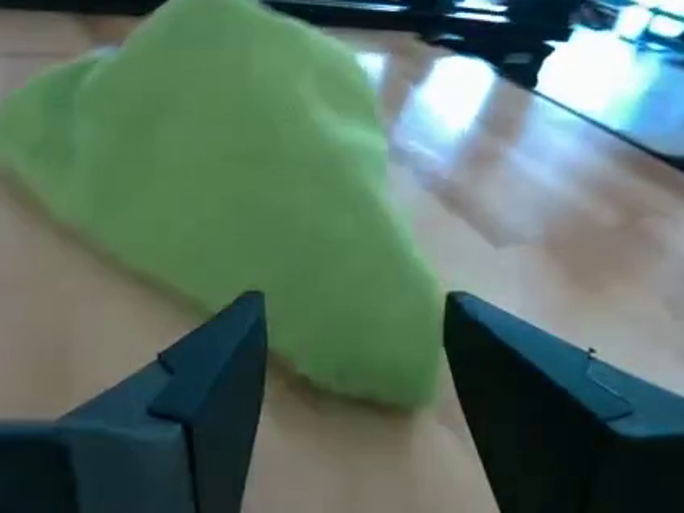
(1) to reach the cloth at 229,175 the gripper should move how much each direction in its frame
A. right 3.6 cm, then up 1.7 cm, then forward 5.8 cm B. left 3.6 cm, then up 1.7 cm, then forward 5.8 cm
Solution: B
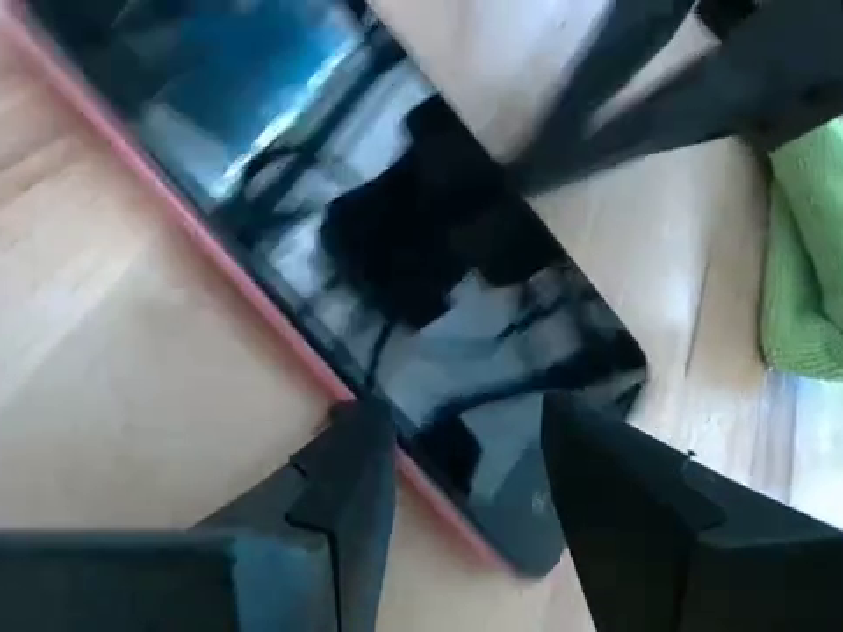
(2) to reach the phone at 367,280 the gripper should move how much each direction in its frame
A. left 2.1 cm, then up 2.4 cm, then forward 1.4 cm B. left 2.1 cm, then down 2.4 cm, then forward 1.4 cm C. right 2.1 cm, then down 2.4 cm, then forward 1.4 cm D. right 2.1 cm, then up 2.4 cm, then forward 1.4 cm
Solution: A
